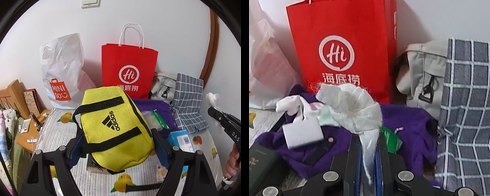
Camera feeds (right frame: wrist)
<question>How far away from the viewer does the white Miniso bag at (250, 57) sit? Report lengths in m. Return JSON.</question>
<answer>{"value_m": 0.387}</answer>
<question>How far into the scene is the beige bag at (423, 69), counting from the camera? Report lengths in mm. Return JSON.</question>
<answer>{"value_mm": 408}</answer>
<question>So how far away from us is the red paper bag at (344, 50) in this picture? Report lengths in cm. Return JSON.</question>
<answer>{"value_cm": 40.8}</answer>
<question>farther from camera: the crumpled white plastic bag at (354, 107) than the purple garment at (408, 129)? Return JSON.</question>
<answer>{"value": false}</answer>
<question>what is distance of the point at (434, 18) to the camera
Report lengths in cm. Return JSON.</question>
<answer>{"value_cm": 43.7}</answer>
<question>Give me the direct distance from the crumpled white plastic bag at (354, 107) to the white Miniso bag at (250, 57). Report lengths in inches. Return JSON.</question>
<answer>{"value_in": 15.5}</answer>
